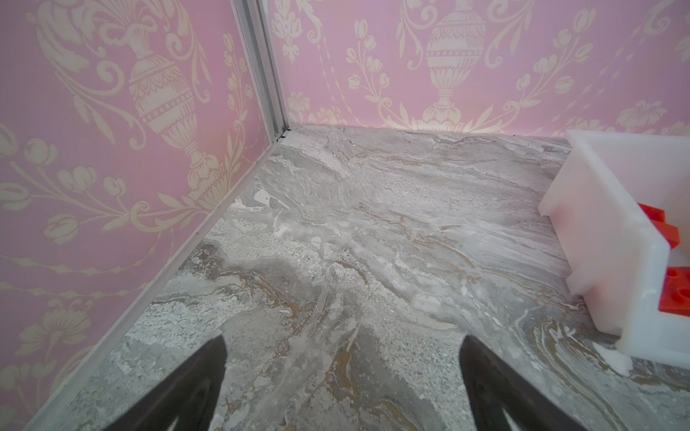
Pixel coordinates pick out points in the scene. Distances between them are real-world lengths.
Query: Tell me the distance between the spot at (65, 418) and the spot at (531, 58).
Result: ~24.1 inches
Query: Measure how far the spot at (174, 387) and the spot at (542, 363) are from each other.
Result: ~8.8 inches
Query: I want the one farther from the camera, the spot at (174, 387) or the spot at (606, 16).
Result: the spot at (606, 16)
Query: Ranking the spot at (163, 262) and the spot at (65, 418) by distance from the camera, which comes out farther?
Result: the spot at (163, 262)
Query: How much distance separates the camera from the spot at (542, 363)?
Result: ~6.8 inches
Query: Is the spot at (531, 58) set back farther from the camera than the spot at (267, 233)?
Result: yes
